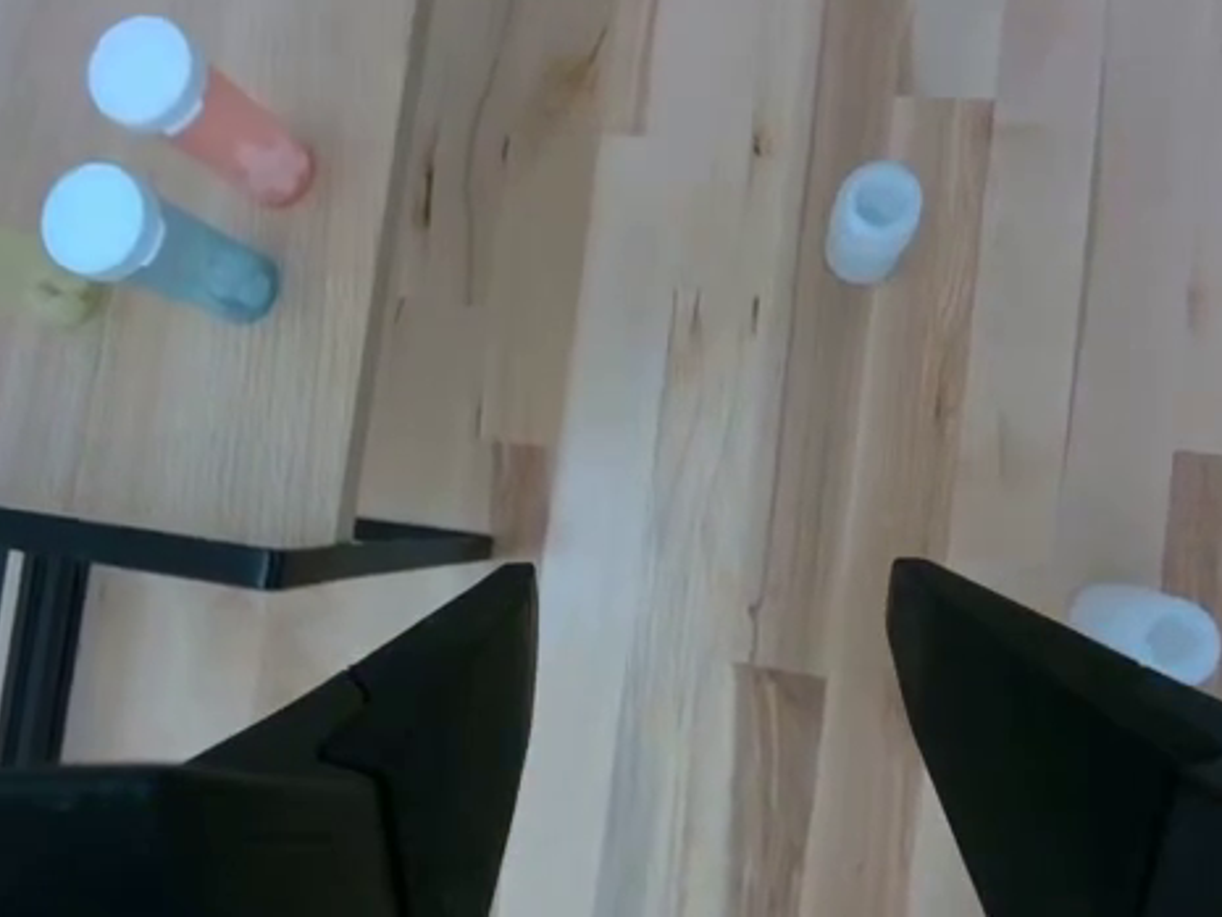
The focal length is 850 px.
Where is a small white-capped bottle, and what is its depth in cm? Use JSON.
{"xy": [119, 235], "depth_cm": 19.8}
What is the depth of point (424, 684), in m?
0.07
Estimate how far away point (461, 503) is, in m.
0.40
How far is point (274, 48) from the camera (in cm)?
26.3
